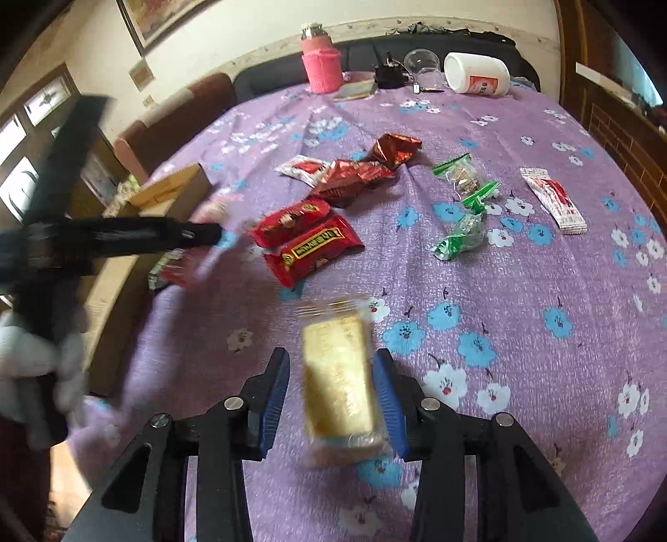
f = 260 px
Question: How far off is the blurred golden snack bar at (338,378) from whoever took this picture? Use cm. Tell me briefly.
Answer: Close to 11.6 centimeters.

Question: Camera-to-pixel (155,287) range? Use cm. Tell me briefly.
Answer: I'd estimate 21.8 centimeters.

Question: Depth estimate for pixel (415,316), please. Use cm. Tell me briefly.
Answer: About 14.1 centimeters from the camera.

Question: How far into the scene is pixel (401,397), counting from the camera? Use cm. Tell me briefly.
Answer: It's about 8.1 centimeters away.

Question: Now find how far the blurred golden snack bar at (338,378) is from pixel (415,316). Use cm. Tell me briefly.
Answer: I get 5.8 centimeters.

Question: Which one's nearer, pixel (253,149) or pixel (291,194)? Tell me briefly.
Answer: Pixel (291,194) is closer.

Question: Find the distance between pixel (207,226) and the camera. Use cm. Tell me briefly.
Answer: Estimated at 16.9 centimeters.

